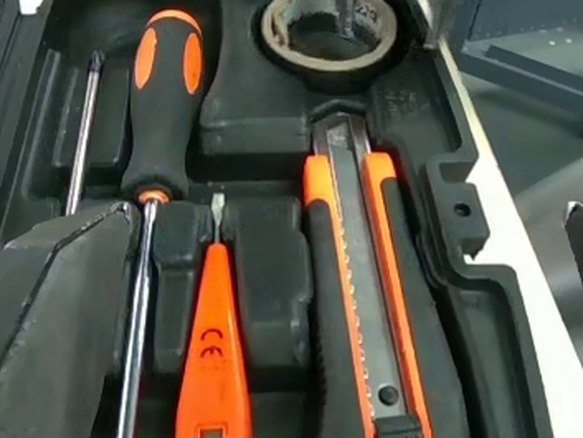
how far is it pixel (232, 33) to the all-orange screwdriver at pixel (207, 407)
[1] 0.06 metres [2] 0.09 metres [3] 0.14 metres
3
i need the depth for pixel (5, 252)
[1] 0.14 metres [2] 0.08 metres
2
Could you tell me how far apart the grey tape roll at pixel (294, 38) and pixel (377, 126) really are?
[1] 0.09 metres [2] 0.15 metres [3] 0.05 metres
3
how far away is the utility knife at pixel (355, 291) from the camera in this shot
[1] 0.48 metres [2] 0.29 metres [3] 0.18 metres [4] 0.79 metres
3
